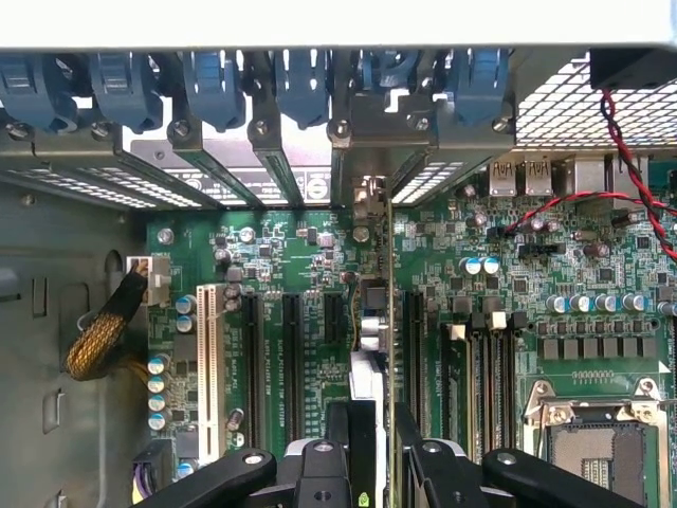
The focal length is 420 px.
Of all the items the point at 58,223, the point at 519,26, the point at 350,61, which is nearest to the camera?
the point at 519,26

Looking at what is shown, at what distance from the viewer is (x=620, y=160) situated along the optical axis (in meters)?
0.188

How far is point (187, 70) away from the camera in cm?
8.8

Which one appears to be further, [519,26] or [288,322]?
[288,322]

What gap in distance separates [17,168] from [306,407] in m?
0.159

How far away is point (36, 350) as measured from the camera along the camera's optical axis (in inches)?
5.65

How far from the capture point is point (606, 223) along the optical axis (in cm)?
21.8

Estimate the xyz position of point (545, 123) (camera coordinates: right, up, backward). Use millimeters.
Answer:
(74, 48, -146)

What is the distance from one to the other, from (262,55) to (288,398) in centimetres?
16.7

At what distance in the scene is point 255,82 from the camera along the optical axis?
9.9 cm

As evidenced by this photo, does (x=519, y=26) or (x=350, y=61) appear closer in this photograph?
(x=519, y=26)

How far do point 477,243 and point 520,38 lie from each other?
0.160 meters

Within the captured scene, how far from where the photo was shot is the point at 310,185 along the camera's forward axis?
21.1 centimetres

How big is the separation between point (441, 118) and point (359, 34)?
4.5 centimetres

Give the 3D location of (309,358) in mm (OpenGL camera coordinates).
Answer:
(-14, -51, -213)

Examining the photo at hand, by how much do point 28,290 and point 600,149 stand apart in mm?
232

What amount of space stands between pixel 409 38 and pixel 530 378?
199 millimetres

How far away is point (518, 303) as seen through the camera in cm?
21.6

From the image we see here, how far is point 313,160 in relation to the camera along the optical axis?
0.653ft

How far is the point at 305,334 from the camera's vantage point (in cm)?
21.4

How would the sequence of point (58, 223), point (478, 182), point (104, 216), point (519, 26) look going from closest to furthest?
1. point (519, 26)
2. point (58, 223)
3. point (104, 216)
4. point (478, 182)

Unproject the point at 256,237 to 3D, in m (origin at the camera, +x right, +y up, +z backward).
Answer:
(-0.042, 0.011, -0.214)

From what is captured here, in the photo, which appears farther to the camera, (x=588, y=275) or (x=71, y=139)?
(x=588, y=275)
